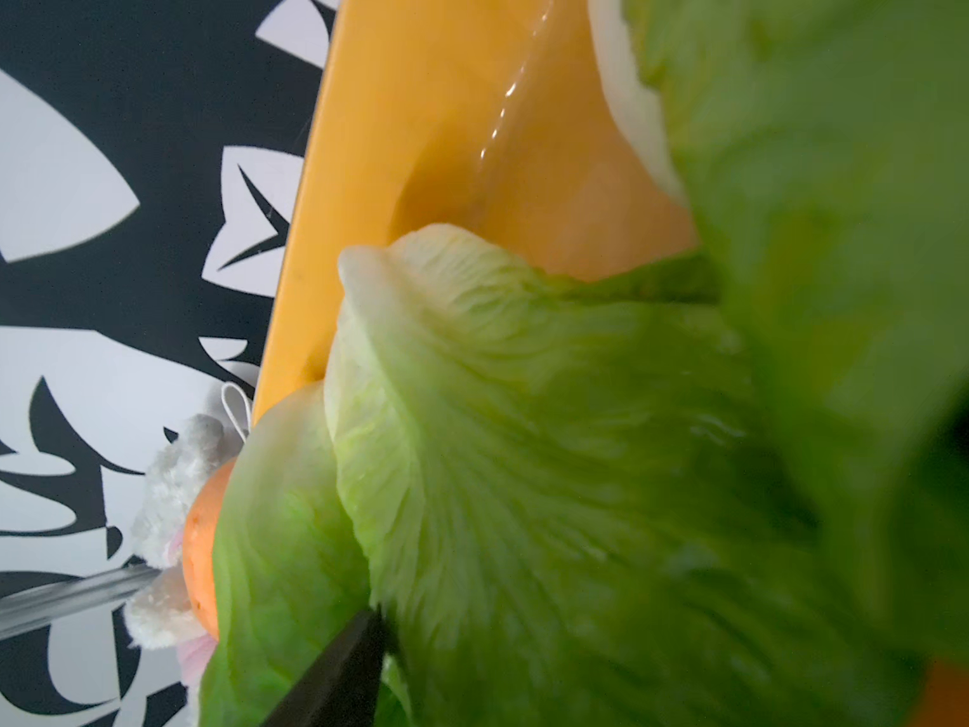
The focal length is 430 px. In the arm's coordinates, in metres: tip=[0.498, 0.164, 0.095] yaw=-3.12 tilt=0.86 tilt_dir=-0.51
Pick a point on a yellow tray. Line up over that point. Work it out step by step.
Yellow tray: at (466, 131)
Spot straight below the gripper: (528, 628)
Error right in the picture ≈ -0.077 m
Error up in the picture ≈ 0.140 m
Picture right, in the arm's axes = (cos(yaw), sin(yaw)) = (cos(-3.12), sin(-3.12)) = (-1.000, -0.022)
Picture up, in the arm's axes = (-sin(yaw), cos(yaw)) = (0.022, -1.000)
Move = error right × picture right + error up × picture up = -0.077 × (-1.000, -0.022) + 0.140 × (0.022, -1.000) = (0.080, -0.138) m
Goal = tip + move = (0.498, 0.164) + (0.080, -0.138) = (0.578, 0.026) m
Length of the move = √(0.080² + (-0.138)²) = 0.160 m
Lined up before moving (within 0.02 m)? 0.160 ≥ 0.02, so no
